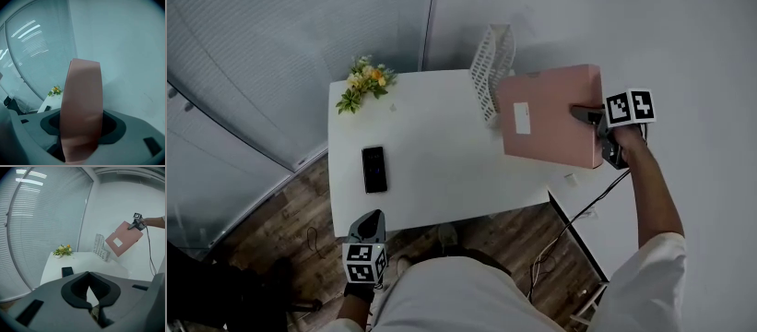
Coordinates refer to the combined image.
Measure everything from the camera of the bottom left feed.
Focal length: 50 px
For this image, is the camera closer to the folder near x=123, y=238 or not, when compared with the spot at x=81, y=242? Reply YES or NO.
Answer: YES.
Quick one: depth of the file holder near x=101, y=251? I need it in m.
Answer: 0.602 metres.
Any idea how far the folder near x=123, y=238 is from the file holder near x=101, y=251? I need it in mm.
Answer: 305 millimetres.
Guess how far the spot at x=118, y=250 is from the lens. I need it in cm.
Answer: 39.8 centimetres.
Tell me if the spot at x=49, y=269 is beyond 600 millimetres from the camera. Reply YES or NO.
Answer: NO.
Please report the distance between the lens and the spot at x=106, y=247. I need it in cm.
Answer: 92.1 centimetres.
